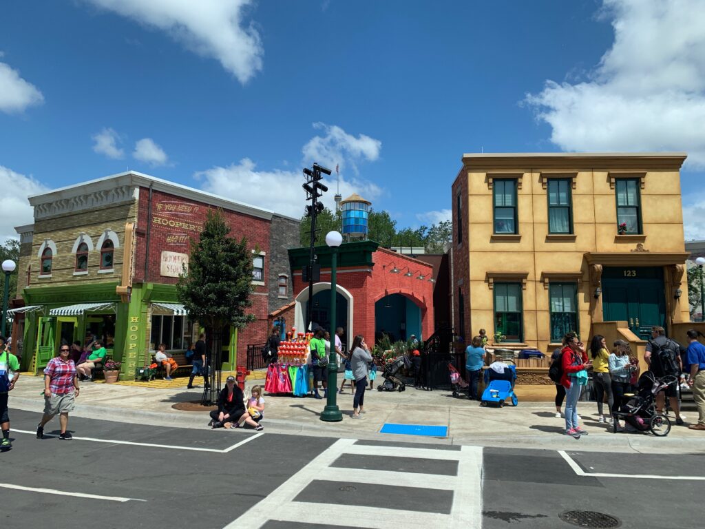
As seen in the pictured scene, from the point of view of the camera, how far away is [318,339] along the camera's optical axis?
14.8 metres

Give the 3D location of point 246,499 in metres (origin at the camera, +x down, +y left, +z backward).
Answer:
(2.84, 1.28, -5.99)

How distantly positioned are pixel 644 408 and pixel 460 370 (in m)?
7.23

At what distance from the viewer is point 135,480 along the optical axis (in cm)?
678

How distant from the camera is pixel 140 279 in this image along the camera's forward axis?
19375mm

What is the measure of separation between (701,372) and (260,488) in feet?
30.2

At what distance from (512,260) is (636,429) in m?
7.02

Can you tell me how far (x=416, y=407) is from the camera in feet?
41.5

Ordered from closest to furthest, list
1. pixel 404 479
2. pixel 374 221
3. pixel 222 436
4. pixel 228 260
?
pixel 404 479 < pixel 222 436 < pixel 228 260 < pixel 374 221

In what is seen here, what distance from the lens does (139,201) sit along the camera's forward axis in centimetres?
1956

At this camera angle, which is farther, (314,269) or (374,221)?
(374,221)

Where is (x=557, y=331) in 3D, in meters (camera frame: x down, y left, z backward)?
(2.12, -6.46, -15.61)

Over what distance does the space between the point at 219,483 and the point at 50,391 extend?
4829 millimetres

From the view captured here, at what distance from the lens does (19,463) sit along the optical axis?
7.70 metres

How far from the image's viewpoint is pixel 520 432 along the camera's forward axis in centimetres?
980

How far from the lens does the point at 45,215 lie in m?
22.9

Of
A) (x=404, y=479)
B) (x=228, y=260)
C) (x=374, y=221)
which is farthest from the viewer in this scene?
(x=374, y=221)

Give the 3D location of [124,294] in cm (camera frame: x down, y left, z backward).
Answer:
(115, 876, -1900)

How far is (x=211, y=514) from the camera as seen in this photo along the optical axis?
548 centimetres

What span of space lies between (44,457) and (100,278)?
13440 mm

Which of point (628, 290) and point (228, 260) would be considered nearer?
point (228, 260)

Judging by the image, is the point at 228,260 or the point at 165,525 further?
the point at 228,260

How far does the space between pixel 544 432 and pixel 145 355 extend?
15234 mm
